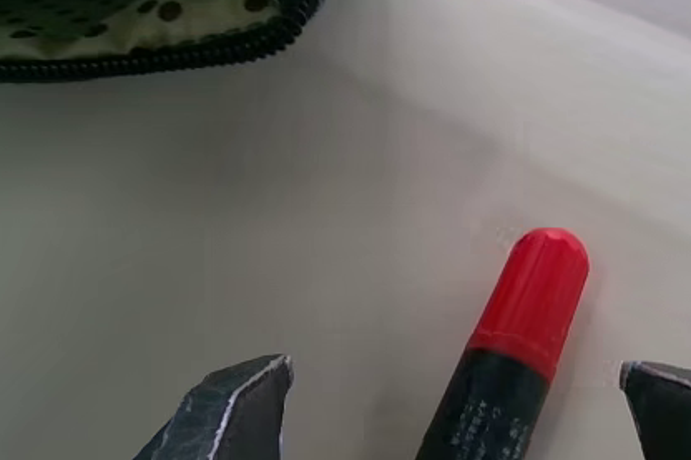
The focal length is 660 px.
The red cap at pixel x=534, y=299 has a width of 1.7 centimetres.
